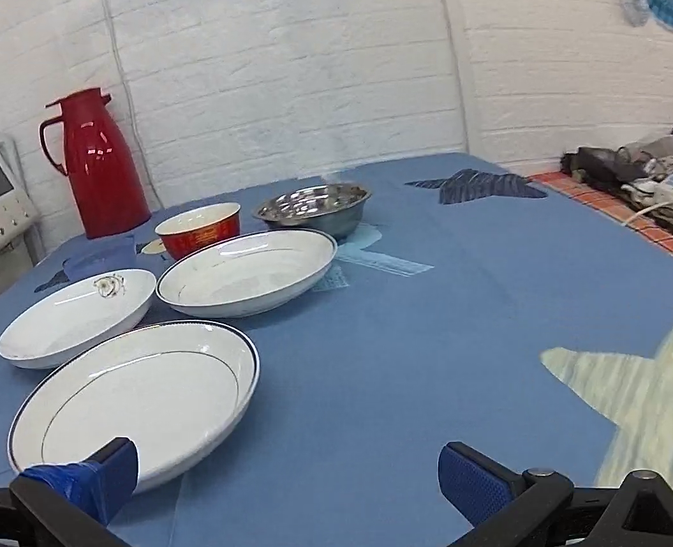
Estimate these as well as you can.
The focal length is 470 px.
Prompt: Along the viewing direction, how far away is the flowered plate near column 77, row 323?
Response: Roughly 0.463 m.

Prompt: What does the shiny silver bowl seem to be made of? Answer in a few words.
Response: Metal, likely stainless steel

Prompt: What's the distance from my viewpoint to the red thermos near column 99, row 163?
Response: Roughly 0.819 m.

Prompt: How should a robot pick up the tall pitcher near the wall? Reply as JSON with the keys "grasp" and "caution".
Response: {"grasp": "close the gripper around the side handle and lift slowly", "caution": "keep it upright in case there is liquid inside"}

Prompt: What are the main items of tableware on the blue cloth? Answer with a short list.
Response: White plates, a red and white bowl, a metal bowl, a red pitcher

Prompt: Next: the point at column 635, row 519 or the point at column 129, row 316, which is closer to the camera?
Response: The point at column 635, row 519.

